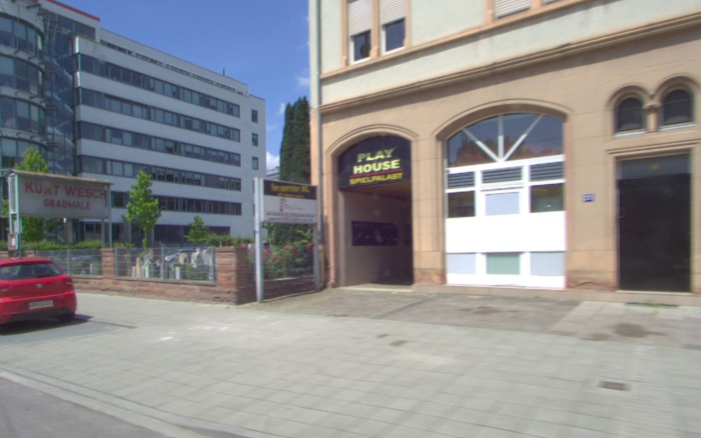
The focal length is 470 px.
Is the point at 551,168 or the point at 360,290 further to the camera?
the point at 360,290

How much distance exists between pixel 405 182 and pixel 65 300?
27.0 feet

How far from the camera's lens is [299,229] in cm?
1343

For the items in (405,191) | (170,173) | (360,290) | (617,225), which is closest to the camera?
(617,225)

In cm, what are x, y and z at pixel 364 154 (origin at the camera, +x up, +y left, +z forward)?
(166, -36, 1301)

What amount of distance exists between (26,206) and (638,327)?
22175mm

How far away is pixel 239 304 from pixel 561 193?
7568mm

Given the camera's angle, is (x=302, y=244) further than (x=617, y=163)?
Yes

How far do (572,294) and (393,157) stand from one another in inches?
211

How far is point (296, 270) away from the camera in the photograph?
41.9 ft

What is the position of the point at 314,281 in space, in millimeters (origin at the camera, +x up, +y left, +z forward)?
(-1688, 1017, 13113)

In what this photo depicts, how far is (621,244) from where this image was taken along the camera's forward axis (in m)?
9.39

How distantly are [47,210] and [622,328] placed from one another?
2197cm

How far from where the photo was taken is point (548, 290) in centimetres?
999

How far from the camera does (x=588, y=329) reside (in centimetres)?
711

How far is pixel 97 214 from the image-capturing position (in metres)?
22.4

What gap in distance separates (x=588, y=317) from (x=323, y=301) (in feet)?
18.7

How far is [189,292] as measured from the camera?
11967 millimetres

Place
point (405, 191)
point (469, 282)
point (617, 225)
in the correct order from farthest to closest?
point (405, 191) > point (469, 282) > point (617, 225)

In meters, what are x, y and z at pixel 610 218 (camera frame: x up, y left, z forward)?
(0.00, -4.98, 9.26)

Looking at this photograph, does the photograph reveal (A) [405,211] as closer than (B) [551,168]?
No

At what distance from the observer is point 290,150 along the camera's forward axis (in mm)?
13868

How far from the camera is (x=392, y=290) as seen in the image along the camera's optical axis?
484 inches
